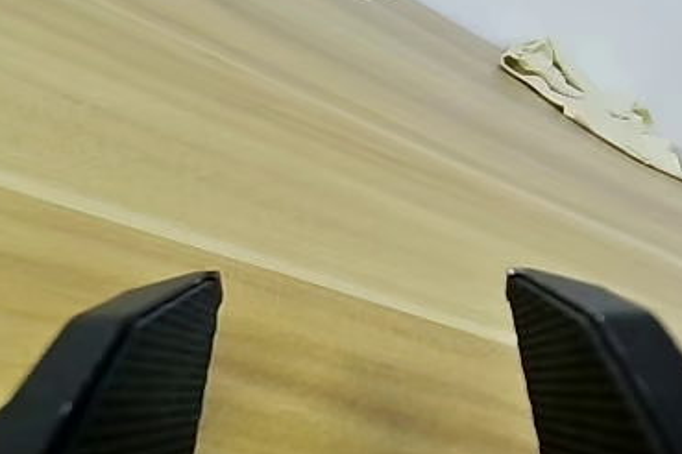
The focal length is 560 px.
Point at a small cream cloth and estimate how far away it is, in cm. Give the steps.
Location: (623, 122)
Endpoints: (513, 46), (679, 163)
Size in the image = √((679 − 513)² + (163 − 46)²) = 203 px
Physical size ≈ 21.0 cm
Distance = focal length × physical size ÷ size in the image = 560 × 21.0 ÷ 203 = 57.9 cm
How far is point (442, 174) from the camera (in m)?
0.273
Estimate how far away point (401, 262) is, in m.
0.193
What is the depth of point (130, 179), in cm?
15.8
